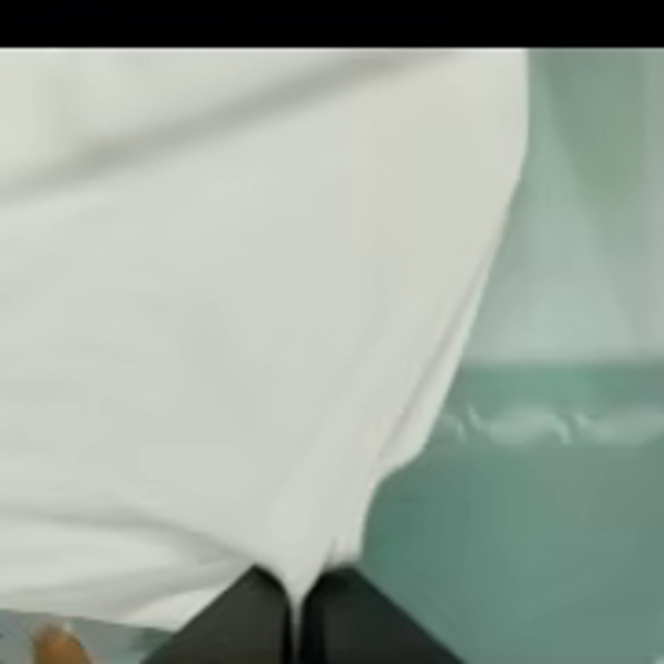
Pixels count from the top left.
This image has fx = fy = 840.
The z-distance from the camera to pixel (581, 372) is 278 mm.
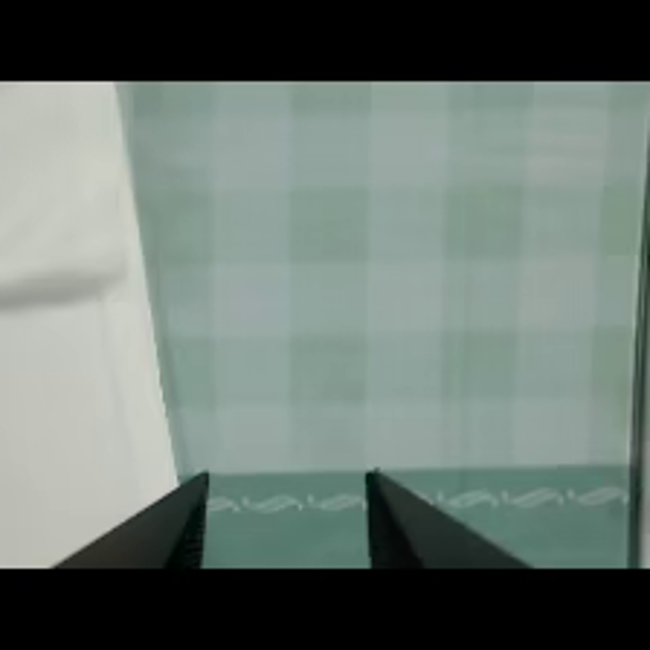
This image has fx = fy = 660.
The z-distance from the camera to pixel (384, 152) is 356 mm.
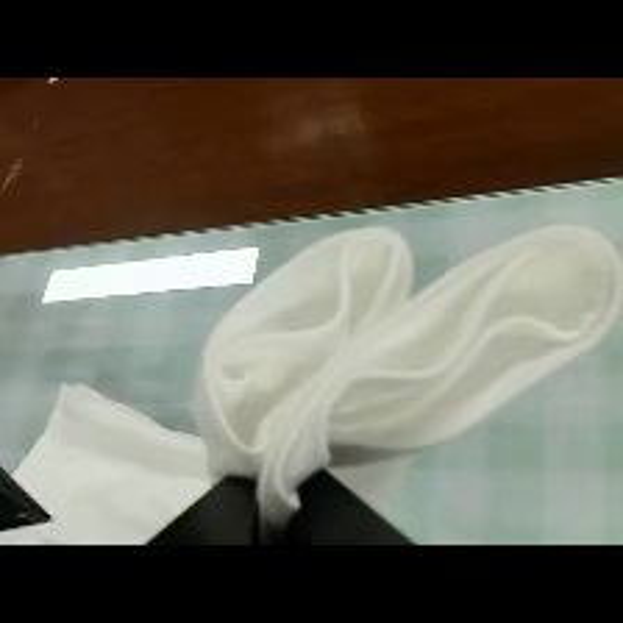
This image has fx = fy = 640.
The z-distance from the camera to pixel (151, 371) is 626 mm.
